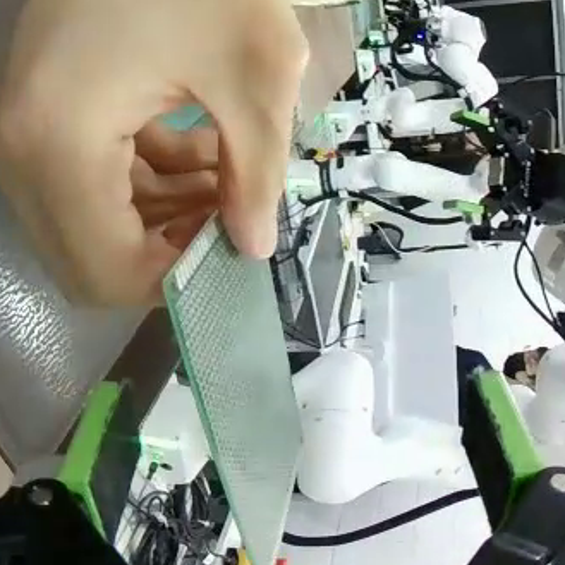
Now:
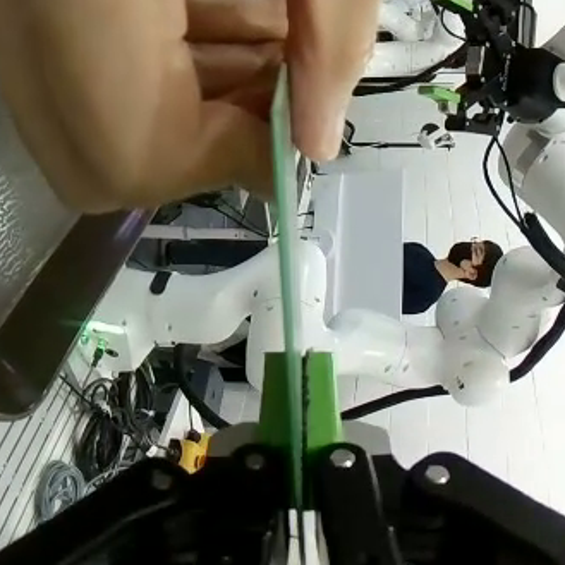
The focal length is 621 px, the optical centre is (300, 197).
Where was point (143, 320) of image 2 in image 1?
[195, 435]
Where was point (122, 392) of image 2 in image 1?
[178, 504]
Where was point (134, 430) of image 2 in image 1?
[190, 539]
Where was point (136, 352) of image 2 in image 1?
[190, 466]
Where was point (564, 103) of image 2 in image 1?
out of view
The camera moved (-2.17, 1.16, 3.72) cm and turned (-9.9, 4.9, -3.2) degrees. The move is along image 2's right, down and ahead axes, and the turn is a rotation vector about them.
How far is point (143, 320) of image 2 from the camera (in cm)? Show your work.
In image 1: (195, 435)
Lens distortion: too large to triangulate
Estimated depth ≈ 93.4 cm
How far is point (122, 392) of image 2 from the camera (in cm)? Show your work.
In image 1: (178, 504)
Lens distortion: too large to triangulate
Estimated depth ≈ 107.1 cm
